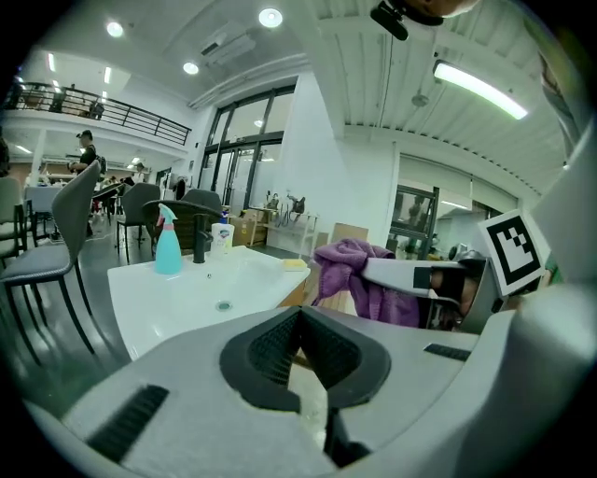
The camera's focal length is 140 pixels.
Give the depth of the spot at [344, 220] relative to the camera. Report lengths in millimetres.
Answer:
2535 millimetres
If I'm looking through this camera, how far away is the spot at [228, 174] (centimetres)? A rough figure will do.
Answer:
376 centimetres
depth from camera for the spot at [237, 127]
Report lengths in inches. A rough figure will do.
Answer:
142 inches
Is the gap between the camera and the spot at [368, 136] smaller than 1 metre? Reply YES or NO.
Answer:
NO
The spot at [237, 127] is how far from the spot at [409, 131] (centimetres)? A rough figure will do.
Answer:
461 centimetres
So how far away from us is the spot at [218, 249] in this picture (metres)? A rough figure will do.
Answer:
0.53 metres
